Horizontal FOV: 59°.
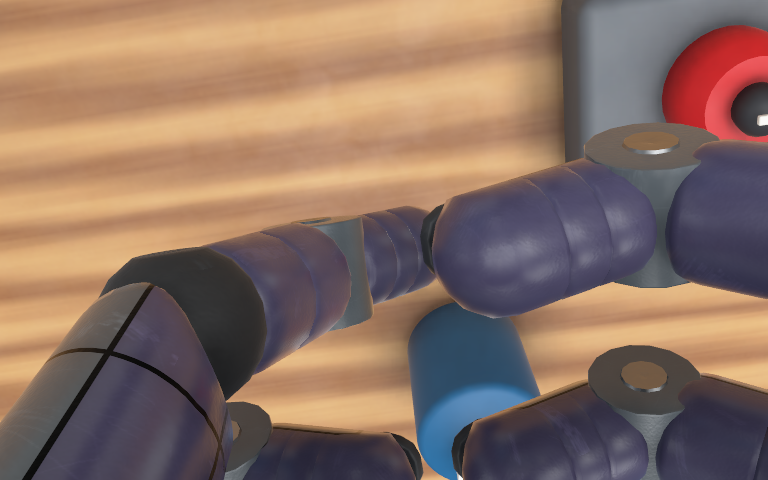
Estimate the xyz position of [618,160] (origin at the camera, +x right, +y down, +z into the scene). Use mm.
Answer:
(34, -11, 98)

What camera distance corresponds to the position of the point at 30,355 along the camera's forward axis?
1.690ft

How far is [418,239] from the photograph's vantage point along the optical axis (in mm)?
140

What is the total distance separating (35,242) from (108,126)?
105mm

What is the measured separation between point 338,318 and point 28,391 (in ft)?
0.192

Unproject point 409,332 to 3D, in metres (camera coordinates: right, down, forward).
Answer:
(0.019, 0.070, 0.518)

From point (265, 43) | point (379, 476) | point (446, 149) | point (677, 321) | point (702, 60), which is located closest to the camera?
point (379, 476)

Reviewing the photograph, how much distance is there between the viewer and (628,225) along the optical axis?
94 millimetres

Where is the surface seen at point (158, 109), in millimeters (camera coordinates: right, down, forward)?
(-143, -83, 432)

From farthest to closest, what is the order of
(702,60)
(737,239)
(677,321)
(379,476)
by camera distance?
1. (677,321)
2. (702,60)
3. (379,476)
4. (737,239)

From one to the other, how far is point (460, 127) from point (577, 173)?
0.353 m

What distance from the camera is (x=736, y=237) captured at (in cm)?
8.9

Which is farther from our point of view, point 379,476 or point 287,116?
point 287,116

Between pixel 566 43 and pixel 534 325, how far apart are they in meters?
0.215

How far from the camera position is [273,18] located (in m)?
0.409

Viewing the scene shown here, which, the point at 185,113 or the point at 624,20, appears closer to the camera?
the point at 624,20

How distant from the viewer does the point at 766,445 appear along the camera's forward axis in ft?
0.347

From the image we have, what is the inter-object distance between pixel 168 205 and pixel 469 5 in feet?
0.772

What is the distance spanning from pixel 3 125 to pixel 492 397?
35.1 centimetres

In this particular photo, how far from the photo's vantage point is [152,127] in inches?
17.22

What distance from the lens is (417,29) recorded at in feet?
1.362

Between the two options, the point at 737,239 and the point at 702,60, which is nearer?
the point at 737,239

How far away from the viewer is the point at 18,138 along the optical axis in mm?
437
